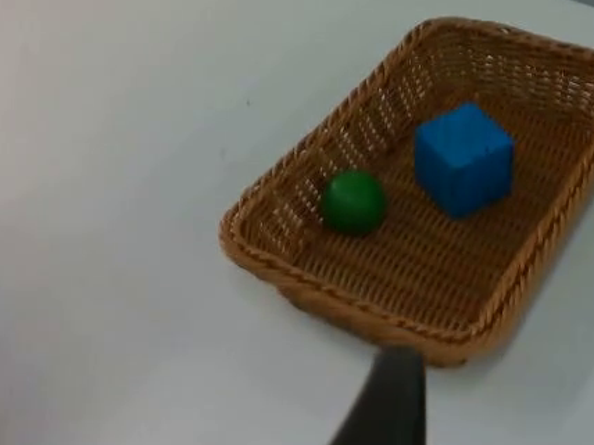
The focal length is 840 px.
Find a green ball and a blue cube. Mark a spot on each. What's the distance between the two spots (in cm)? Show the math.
Green ball: at (354, 201), depth ≈ 56.5 cm
Blue cube: at (462, 150), depth ≈ 56.5 cm
Offset across the image ≈ 8.0 cm
Depth offset = 56.5 - 56.5 = 0.0 cm
Straight-line distance = sqrt(offset across the image^2 + depth offset^2) = sqrt(8.0^2 + 0.0^2) = 8.0 cm
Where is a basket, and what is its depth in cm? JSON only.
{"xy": [435, 284], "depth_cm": 55.3}
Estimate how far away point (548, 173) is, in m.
0.626
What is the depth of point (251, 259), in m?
0.503
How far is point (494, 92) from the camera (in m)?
0.691
